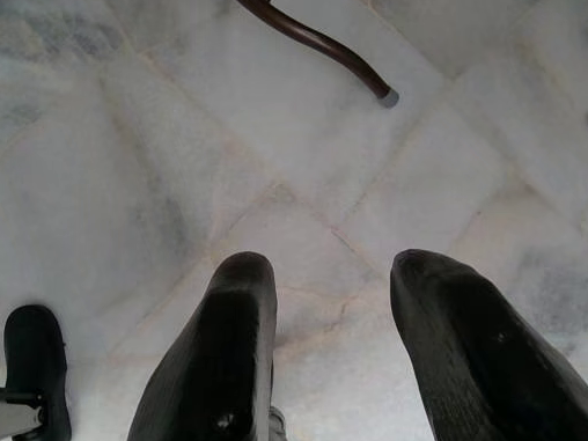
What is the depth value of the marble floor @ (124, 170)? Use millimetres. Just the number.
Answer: 658
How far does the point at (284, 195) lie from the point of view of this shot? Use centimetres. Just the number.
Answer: 67.4
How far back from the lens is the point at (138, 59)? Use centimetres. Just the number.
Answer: 68.7
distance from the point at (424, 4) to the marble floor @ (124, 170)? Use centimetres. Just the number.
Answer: 53.0
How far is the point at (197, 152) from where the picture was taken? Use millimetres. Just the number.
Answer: 672
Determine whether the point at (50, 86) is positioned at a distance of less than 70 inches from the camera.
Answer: Yes.
